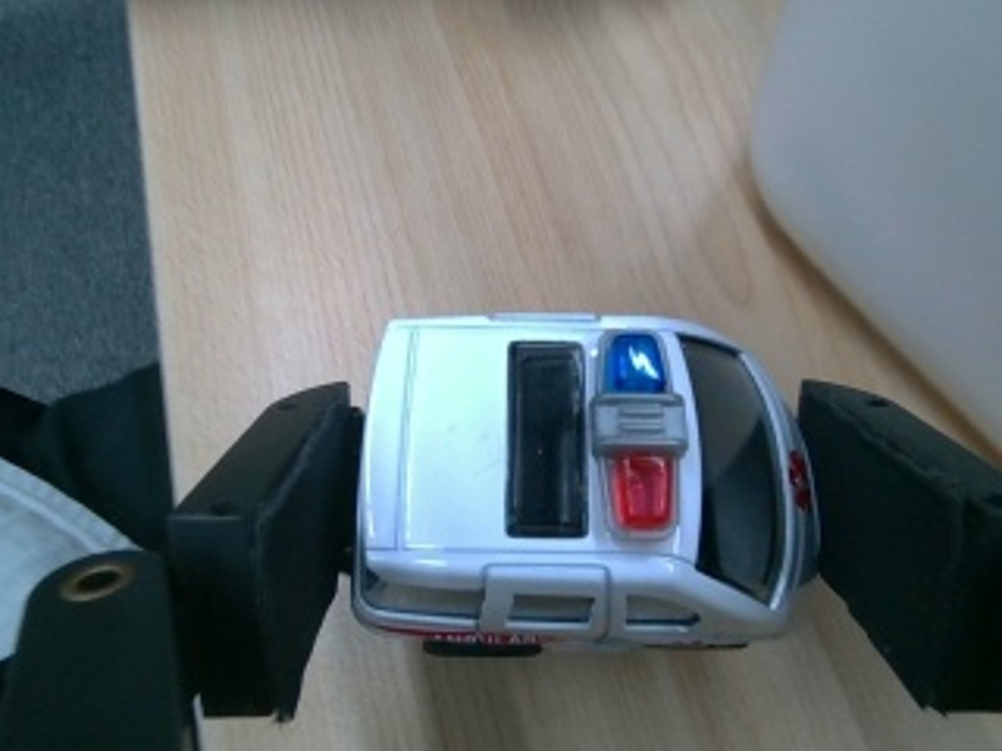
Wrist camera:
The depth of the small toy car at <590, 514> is 3 inches.
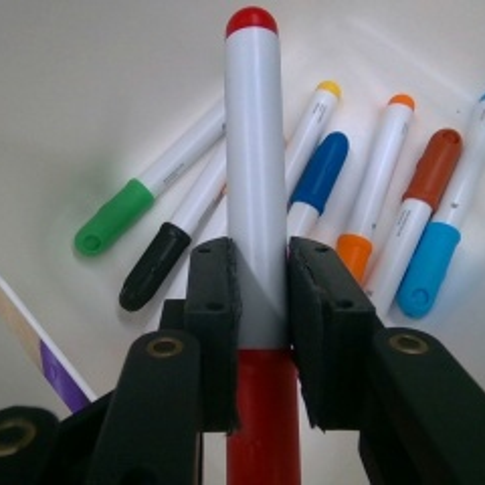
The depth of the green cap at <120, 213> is 9 inches.
